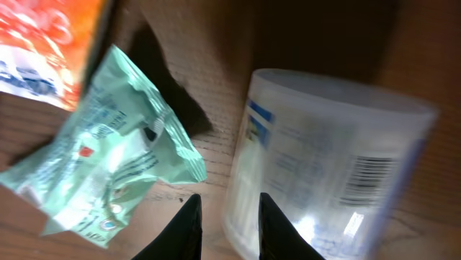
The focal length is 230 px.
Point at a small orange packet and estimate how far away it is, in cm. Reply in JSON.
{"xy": [47, 26], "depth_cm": 9.8}
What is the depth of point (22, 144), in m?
0.152
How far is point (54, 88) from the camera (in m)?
0.112
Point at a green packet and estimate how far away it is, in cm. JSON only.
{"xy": [120, 147], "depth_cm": 12.2}
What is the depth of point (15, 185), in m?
0.135
